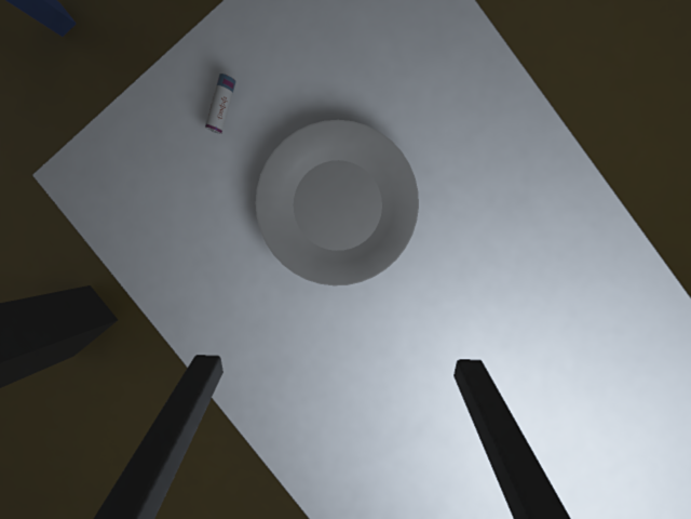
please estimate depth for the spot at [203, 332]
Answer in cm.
45.5 cm, roughly.
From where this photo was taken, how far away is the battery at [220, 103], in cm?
Depth: 40.5 cm.
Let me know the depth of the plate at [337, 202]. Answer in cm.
Estimated at 42.3 cm.
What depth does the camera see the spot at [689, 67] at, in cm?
I'd estimate 121.4 cm.
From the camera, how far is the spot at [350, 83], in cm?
41.3 cm, roughly.
